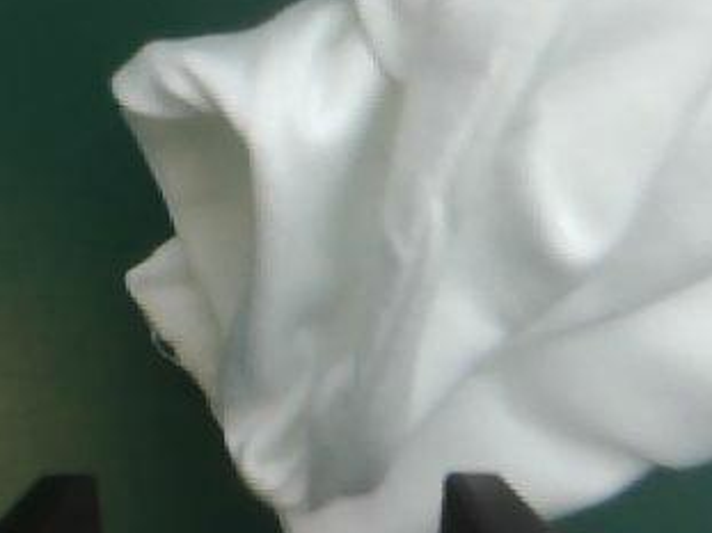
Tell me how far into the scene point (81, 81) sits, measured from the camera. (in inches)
8.0 in.

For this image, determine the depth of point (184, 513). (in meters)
Somewhere near 0.215 m.

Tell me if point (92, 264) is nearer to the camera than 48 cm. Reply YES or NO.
YES

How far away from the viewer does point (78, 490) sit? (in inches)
4.3 in.

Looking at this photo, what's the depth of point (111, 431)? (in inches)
Somewhere near 8.4 in.

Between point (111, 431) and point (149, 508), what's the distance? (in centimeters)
Approximately 1.7 cm.

